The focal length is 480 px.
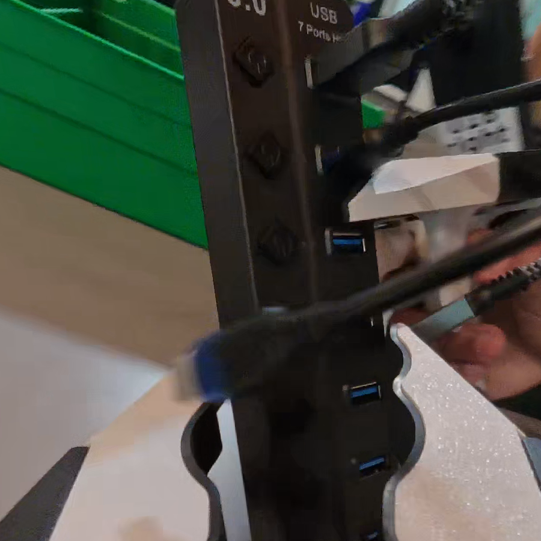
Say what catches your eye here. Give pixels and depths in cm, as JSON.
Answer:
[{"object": "green bin", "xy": [67, 79], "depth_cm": 33.3}, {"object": "black seven-port USB hub", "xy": [291, 185], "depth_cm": 13.6}]

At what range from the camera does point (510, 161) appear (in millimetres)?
171

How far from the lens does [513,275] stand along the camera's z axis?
152mm

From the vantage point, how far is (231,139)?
13.1 centimetres

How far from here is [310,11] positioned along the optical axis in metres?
0.15

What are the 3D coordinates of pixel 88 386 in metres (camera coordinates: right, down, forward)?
(-0.084, 0.055, 0.224)

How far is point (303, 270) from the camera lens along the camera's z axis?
0.13 meters

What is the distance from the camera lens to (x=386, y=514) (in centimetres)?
6.9

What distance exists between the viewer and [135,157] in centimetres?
34.8

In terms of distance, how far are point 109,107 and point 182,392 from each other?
0.892 ft

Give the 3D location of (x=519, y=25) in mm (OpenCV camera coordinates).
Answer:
(111, -102, 237)

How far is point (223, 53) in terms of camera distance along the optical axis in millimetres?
133
